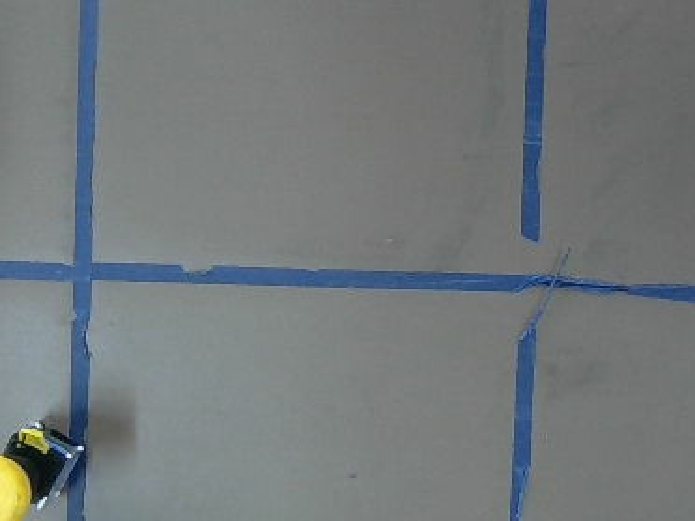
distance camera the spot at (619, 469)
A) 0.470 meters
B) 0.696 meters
A
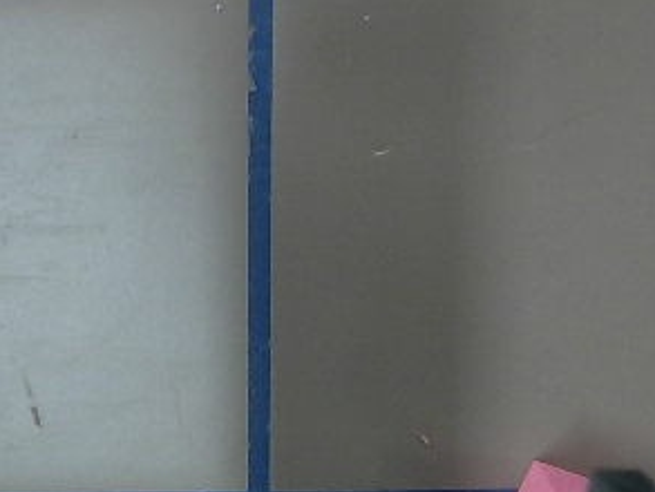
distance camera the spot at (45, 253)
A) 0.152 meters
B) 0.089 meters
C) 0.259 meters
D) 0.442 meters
D
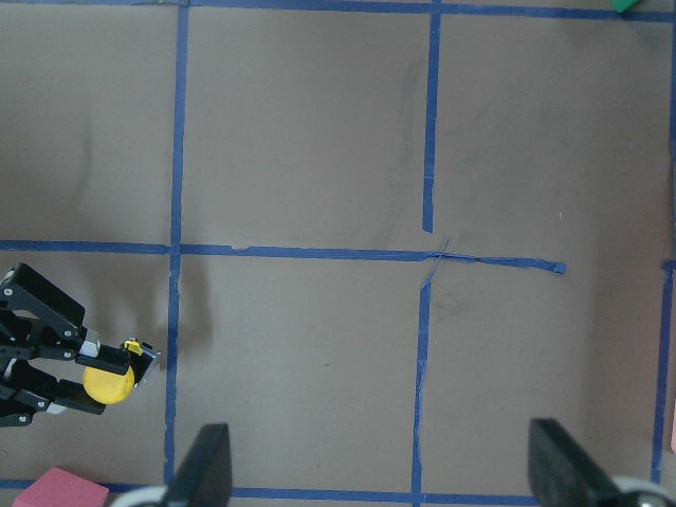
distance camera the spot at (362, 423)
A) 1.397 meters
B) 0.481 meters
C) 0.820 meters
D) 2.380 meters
B
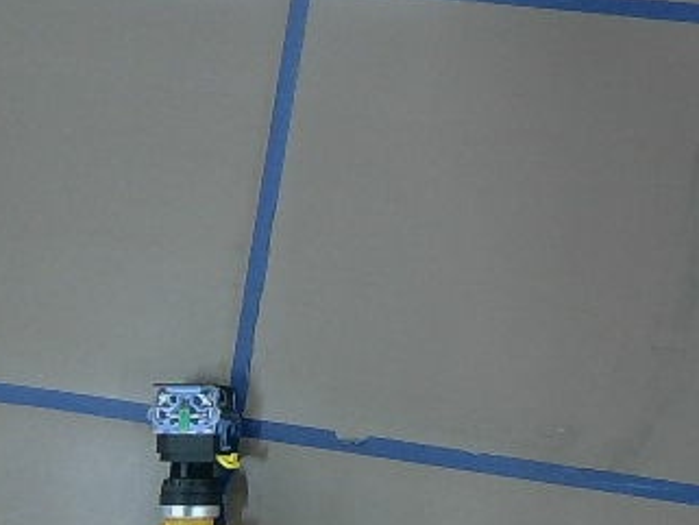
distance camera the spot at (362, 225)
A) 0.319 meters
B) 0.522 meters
B
